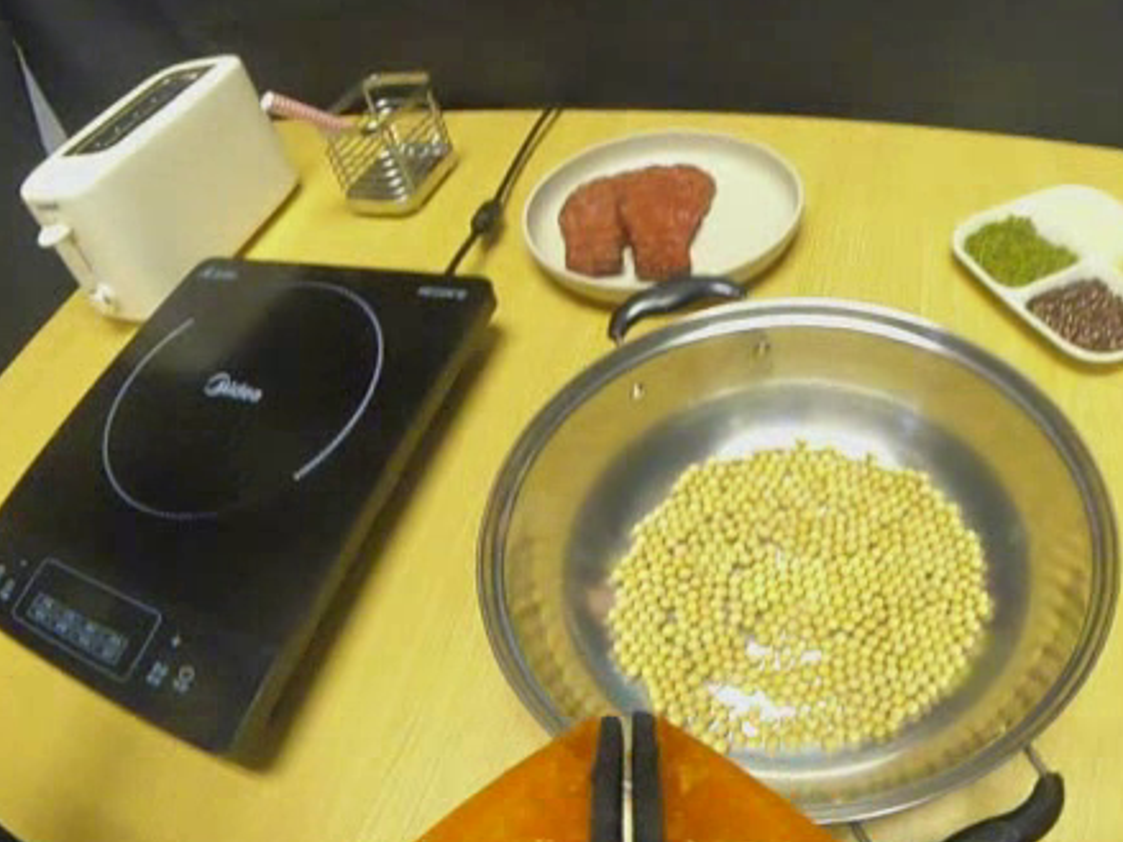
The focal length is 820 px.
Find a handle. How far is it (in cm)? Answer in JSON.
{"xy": [689, 287], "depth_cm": 48.7}
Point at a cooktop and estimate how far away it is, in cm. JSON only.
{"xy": [154, 564], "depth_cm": 35.7}
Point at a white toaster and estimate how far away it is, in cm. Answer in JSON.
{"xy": [167, 180], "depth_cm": 54.8}
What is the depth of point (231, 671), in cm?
31.5
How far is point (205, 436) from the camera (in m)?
0.42
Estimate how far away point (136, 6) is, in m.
0.70
